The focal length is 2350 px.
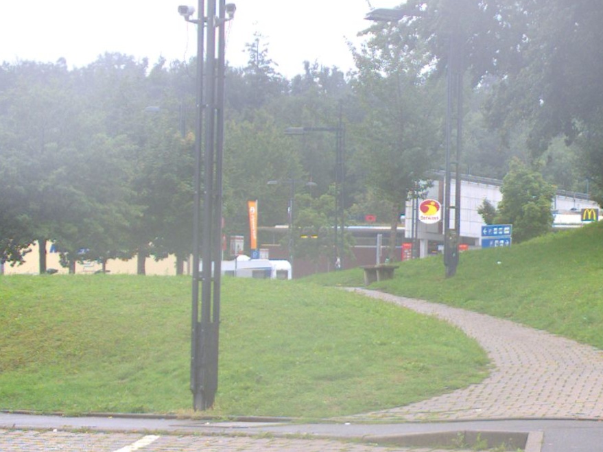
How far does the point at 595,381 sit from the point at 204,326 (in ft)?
18.6

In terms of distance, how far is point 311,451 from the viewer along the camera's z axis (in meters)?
19.3

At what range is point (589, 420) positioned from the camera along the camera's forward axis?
20.5 m

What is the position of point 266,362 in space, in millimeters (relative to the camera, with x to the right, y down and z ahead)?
(-385, 1492, 25921)

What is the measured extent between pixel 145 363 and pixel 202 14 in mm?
5197

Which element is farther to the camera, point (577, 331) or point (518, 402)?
point (577, 331)

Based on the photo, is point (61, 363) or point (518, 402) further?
point (61, 363)

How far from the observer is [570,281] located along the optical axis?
39236mm

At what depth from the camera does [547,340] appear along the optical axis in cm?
3012

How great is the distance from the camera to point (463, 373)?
2485 centimetres

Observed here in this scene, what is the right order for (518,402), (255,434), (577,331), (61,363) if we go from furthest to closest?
(577,331) → (61,363) → (518,402) → (255,434)

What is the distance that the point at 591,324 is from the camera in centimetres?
3275

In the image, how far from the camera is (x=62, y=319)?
29.3m

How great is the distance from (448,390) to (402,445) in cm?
435

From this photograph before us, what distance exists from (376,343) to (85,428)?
225 inches

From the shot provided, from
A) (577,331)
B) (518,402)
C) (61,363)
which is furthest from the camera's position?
(577,331)

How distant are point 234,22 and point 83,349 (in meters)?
6.12

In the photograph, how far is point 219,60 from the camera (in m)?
23.3

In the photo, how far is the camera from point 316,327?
27.5m

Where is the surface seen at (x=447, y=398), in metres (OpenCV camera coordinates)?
(1.46, 1.71, 23.46)

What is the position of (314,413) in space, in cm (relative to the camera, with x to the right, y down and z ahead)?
(12, 179, 2262)

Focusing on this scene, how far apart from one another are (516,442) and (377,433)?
1.50 meters
